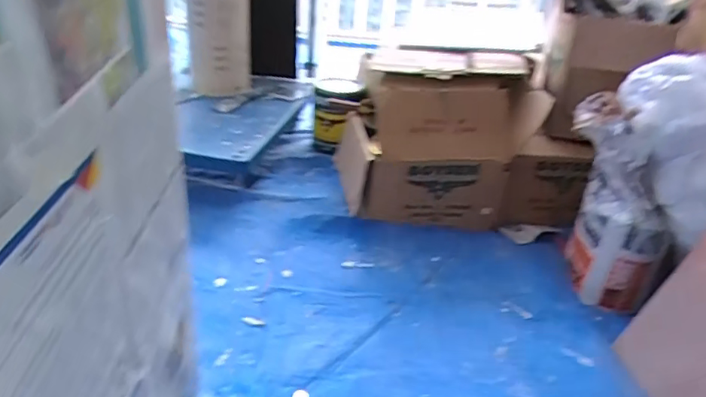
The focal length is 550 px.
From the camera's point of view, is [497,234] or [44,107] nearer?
[44,107]

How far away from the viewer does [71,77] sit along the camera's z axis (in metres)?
0.34

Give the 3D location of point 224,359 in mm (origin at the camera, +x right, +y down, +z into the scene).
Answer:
(-233, 293, 1001)

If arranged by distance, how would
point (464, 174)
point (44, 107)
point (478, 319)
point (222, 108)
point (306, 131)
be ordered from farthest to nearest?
point (306, 131) > point (222, 108) > point (464, 174) > point (478, 319) > point (44, 107)

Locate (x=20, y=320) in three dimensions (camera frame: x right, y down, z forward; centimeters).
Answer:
(-18.5, 6.8, 30.6)

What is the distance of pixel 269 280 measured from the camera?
47.50 inches

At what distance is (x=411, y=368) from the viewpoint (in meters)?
1.02

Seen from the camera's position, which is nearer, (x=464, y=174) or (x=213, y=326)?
(x=213, y=326)

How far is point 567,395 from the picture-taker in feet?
3.26

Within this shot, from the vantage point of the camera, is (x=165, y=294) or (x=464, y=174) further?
(x=464, y=174)

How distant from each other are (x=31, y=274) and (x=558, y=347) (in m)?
1.01

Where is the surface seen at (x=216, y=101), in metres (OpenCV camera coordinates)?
(-0.398, -0.282, 1.606)

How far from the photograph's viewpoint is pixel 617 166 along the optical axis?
3.747ft

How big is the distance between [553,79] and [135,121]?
5.244 feet

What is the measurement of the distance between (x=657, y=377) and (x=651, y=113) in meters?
0.50

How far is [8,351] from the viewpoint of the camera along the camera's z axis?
0.30 m

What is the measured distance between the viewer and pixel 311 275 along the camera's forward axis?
121.9cm

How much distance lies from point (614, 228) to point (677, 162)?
174 mm

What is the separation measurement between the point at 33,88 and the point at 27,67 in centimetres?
1.2

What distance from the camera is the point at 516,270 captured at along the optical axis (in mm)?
1277

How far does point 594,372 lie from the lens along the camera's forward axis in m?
1.04

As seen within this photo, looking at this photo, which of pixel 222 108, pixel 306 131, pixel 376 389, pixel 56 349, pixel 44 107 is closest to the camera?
pixel 44 107

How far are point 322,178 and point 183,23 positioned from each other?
567mm
